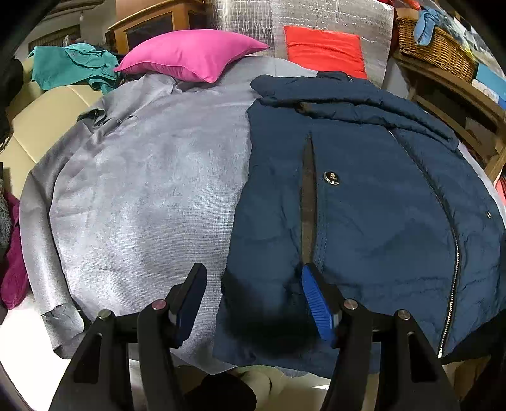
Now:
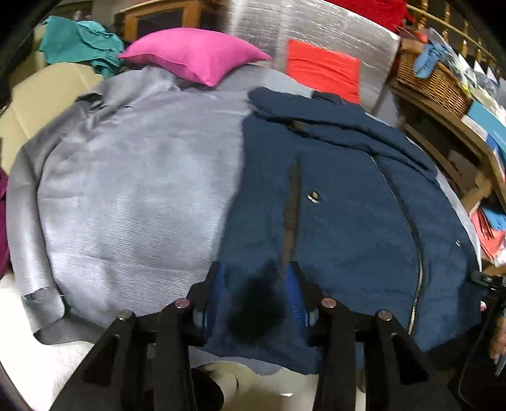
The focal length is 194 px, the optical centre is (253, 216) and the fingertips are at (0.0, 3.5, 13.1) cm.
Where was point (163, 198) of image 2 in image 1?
[170, 200]
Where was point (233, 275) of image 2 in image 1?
[247, 277]
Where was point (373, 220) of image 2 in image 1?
[400, 200]
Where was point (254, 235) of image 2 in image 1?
[267, 229]
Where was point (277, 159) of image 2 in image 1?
[286, 144]
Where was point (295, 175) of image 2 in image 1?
[309, 159]
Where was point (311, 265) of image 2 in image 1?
[336, 258]
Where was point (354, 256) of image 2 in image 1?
[384, 242]
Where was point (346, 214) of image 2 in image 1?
[370, 195]
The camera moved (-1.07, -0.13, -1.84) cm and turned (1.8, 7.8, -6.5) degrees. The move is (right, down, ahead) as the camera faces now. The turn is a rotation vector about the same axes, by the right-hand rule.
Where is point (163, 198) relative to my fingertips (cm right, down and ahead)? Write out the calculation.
Match in image 1: (170, 200)
Lens distortion: small
Corrected for the turn = (170, 200) rotated by (-1.8, -7.8, 6.5) degrees = (139, 194)
Disparity in x = 139 - 163 = -24 px
Pixels from centre = 139 - 253 = -114 px
Depth = (focal length × move right - pixels from centre × move ahead) / disparity = (194 × (-1.07) - (-114) × (-1.84)) / (-24) = (-207.58 - 209.76) / (-24) = -417.34 / (-24) = 17.4 cm
Right of the camera ≈ -8.7 cm
Down from the camera ≈ -1.8 cm
From the fingertips = (right, down, depth) - fingertips = (-8.7, -1.8, 17.4) - (0.0, 3.5, 13.1) = (-8.7, -5.3, 4.3) cm
If I closed now, would that point be between the fingertips? no
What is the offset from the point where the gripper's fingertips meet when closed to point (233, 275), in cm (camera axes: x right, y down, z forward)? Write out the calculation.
Match in image 1: (247, 277)
Lens distortion: small
Corrected for the turn = (247, 277) rotated by (-1.8, -7.8, 6.5) degrees = (213, 282)
Disparity in x = 213 - 233 = -20 px
Pixels from centre = 213 - 253 = -40 px
Depth = (focal length × move right - pixels from centre × move ahead) / disparity = (194 × (-1.07) - (-40) × (-1.84)) / (-20) = (-207.58 - 73.6) / (-20) = -281.18 / (-20) = 14.1 cm
Right of the camera ≈ -1.5 cm
Down from the camera ≈ 4.5 cm
From the fingertips = (right, down, depth) - fingertips = (-1.5, 4.5, 14.1) - (0.0, 3.5, 13.1) = (-1.5, 1.0, 1.0) cm
If I closed now, would that point be between the fingertips? maybe
